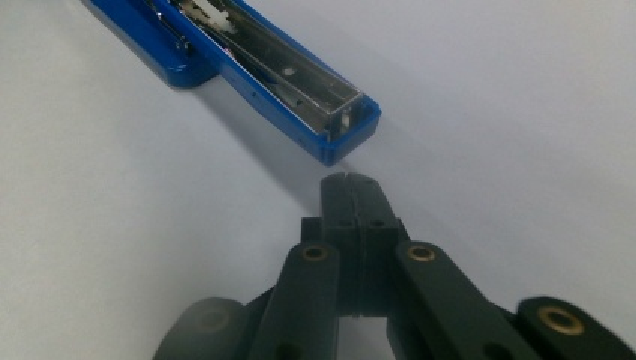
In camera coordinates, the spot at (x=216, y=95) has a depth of 14.8 centimetres.
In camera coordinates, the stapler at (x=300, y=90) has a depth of 10.1 centimetres.
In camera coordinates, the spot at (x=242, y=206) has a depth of 12.3 centimetres.
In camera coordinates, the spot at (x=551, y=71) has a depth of 16.0 centimetres.
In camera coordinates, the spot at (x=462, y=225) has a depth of 12.1 centimetres.
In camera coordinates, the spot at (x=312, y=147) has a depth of 10.2 centimetres.
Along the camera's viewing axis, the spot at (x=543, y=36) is 17.2 centimetres out.
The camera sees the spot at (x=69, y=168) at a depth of 12.9 centimetres.
